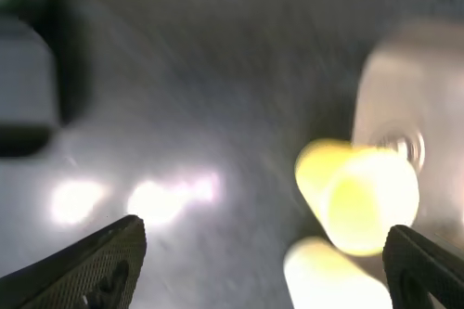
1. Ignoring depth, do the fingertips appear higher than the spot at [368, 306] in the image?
Yes
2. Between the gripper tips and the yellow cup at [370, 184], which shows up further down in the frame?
The gripper tips
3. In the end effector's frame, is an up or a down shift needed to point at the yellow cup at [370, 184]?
Down
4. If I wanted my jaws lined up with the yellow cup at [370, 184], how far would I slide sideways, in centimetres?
Right 8.9cm
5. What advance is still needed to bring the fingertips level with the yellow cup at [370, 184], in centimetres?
14.0cm
